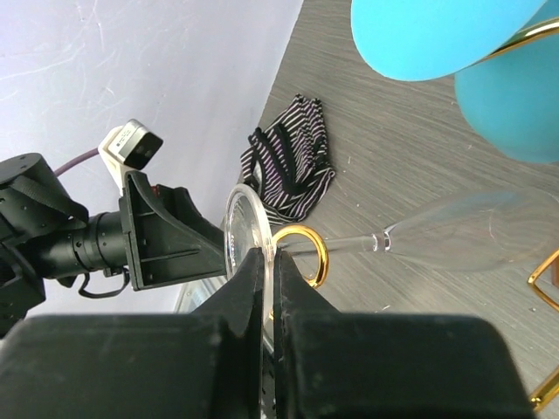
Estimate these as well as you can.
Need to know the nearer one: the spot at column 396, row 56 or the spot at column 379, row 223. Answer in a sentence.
Checking the spot at column 396, row 56 against the spot at column 379, row 223, the one with less depth is the spot at column 396, row 56.
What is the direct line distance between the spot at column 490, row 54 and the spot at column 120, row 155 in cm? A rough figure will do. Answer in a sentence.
The real-world distance between the spot at column 490, row 54 and the spot at column 120, row 155 is approximately 30cm.
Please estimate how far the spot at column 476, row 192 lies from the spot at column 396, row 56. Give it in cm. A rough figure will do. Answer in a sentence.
A string stretched from the spot at column 476, row 192 to the spot at column 396, row 56 would measure 28cm.
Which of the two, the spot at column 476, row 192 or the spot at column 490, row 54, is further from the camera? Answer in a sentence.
Comparing the spot at column 476, row 192 with the spot at column 490, row 54, the object at greater depth is the spot at column 476, row 192.
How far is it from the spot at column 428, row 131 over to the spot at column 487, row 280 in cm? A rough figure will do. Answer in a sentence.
The distance from the spot at column 428, row 131 to the spot at column 487, row 280 is 18cm.
